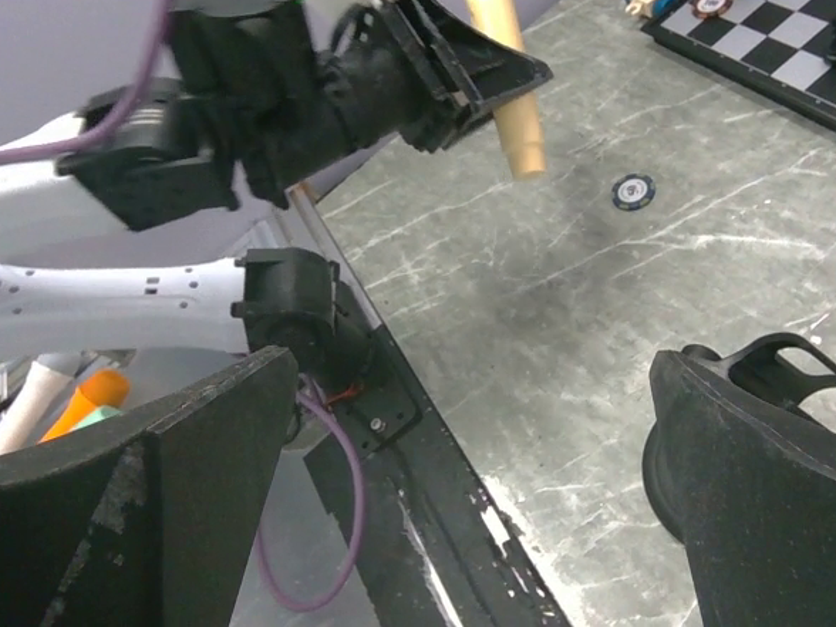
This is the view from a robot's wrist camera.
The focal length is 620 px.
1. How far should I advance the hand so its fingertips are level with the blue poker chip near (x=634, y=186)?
approximately 35.0 centimetres
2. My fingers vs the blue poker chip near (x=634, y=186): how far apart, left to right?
right 13.4 centimetres
